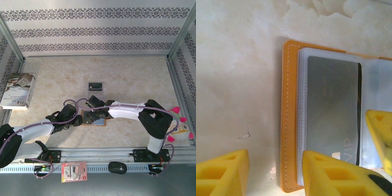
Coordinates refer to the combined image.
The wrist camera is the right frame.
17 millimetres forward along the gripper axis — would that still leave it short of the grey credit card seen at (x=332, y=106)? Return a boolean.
true

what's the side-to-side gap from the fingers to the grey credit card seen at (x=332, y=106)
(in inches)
1.6 inches right

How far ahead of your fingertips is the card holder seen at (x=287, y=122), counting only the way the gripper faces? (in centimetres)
2.2 centimetres

